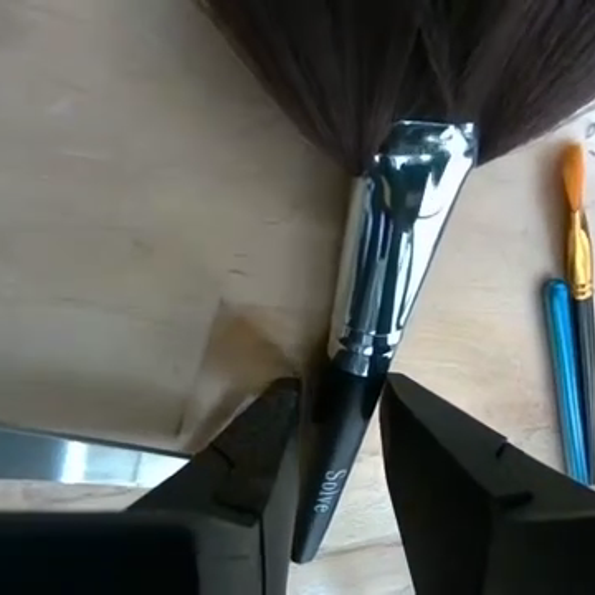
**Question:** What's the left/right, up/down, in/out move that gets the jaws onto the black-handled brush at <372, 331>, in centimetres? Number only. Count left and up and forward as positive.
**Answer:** -0.4, +1.9, -1.1

